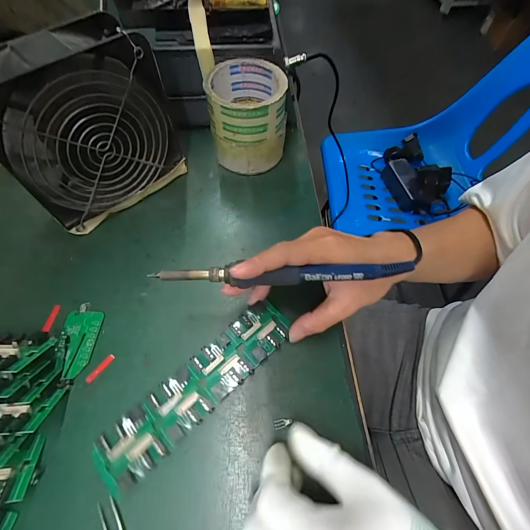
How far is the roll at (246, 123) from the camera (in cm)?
34.4
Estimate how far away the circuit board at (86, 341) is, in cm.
26.0
